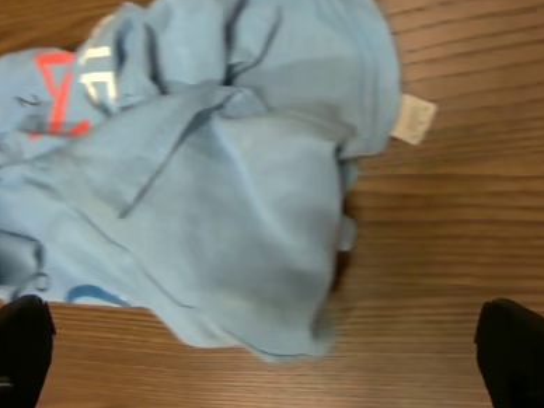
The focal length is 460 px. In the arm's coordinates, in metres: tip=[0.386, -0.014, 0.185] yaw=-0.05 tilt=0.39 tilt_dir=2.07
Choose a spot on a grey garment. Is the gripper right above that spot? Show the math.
Grey garment: at (153, 168)
Spot straight below the gripper: (326, 192)
Offset right in the image ≈ -0.097 m
Offset up in the image ≈ 0.010 m
Image right, in the arm's axes = (cos(yaw), sin(yaw)) = (cos(-0.05), sin(-0.05)) = (0.999, -0.050)
Image up, in the arm's axes = (-sin(yaw), cos(yaw)) = (0.050, 0.999)
Move = offset right · image right + offset up · image up = -0.097 · (0.999, -0.050) + 0.010 · (0.050, 0.999) = (-0.096, 0.015) m
Target = tip + move = (0.386, -0.014) + (-0.096, 0.015) = (0.290, 0.001) m
Length of the move = √((-0.096)² + 0.015²) = 0.097 m
Lined up (within 0.02 m)? 0.097 ≥ 0.02, so no
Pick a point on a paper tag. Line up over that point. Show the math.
Paper tag: at (415, 110)
Spot straight below the gripper: (326, 192)
Offset right in the image ≈ 0.049 m
Offset up in the image ≈ 0.044 m
Image right, in the arm's axes = (cos(yaw), sin(yaw)) = (cos(-0.05), sin(-0.05)) = (0.999, -0.050)
Image up, in the arm's axes = (-sin(yaw), cos(yaw)) = (0.050, 0.999)
Move = offset right · image right + offset up · image up = 0.049 · (0.999, -0.050) + 0.044 · (0.050, 0.999) = (0.051, 0.042) m
Target = tip + move = (0.386, -0.014) + (0.051, 0.042) = (0.437, 0.028) m
Length of the move = √(0.051² + 0.042²) = 0.066 m
Already lined up (within 0.02 m)? 0.066 ≥ 0.02, so no
